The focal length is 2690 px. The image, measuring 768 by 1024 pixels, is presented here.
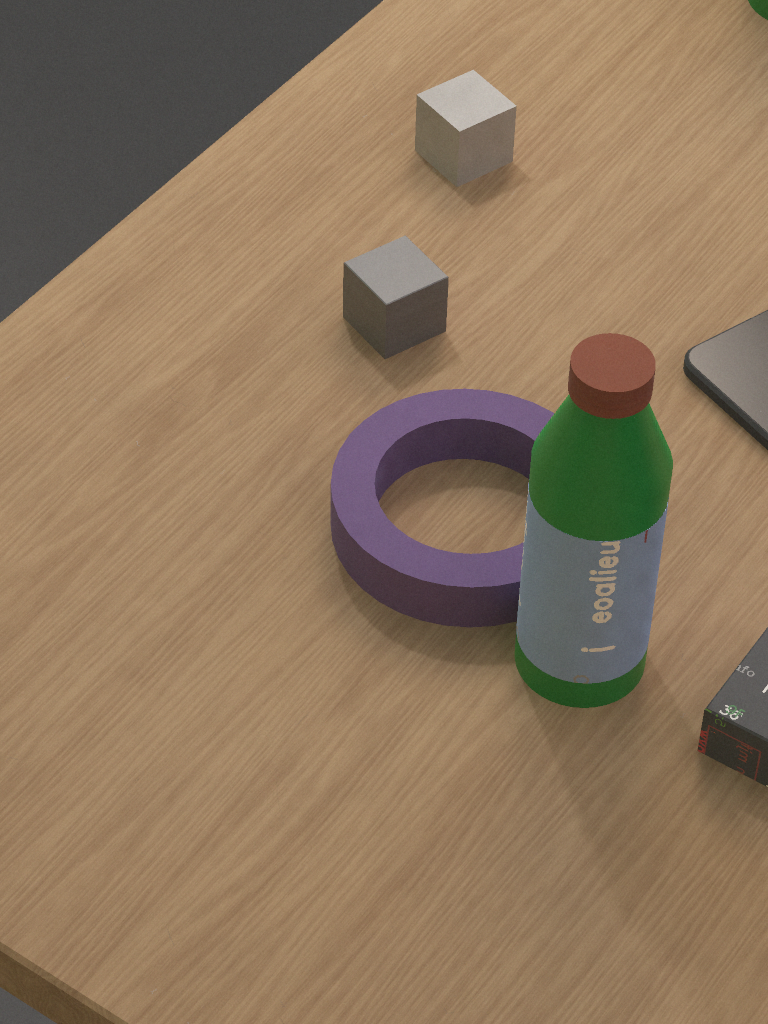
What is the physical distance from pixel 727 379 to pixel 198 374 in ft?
0.750

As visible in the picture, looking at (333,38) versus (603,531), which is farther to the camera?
(333,38)

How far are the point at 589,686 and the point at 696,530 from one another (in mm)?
108

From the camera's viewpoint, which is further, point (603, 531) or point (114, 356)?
point (114, 356)

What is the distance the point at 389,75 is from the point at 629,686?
39.9cm

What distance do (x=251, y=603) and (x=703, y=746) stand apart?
19.0cm

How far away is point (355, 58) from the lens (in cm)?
132.1

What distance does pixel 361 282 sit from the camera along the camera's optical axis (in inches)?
45.73

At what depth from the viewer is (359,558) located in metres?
1.072

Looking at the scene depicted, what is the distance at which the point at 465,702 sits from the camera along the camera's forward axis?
1043 mm

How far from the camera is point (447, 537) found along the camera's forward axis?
43.41 inches

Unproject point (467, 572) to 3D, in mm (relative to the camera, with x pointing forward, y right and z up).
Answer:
(1057, 33, -24)

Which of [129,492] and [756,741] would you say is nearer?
[756,741]

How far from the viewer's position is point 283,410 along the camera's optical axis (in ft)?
3.778

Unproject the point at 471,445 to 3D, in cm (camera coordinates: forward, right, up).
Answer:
(112.7, 3.7, 2.8)

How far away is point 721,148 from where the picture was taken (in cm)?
127.9

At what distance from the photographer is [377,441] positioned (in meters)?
1.106
